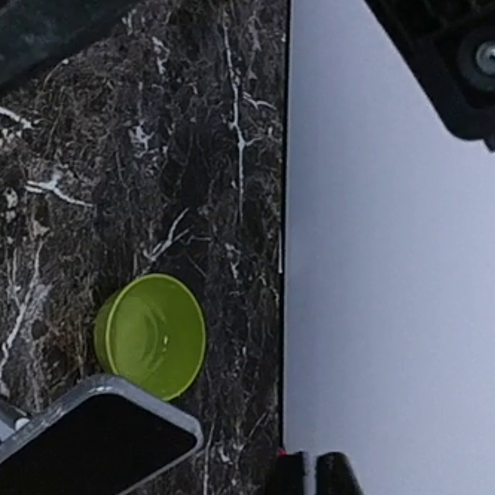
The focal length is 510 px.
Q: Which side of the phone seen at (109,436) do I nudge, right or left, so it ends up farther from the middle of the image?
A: right
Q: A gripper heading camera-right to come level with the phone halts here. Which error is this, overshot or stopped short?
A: overshot
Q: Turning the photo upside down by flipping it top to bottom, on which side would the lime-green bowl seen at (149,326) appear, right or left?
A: left
